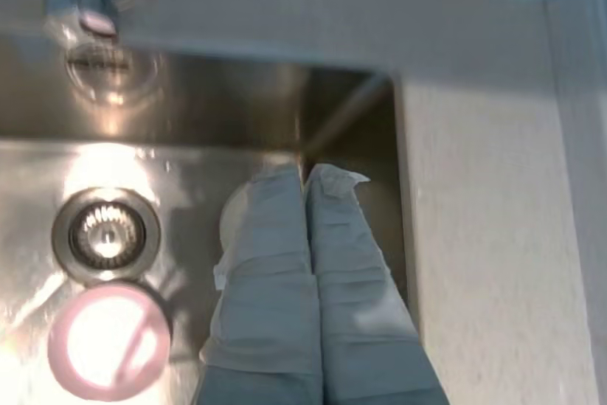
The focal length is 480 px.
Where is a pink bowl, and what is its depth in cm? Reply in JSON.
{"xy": [109, 341], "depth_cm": 54.4}
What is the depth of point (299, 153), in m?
0.608
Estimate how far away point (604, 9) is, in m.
0.432
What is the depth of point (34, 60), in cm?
39.9
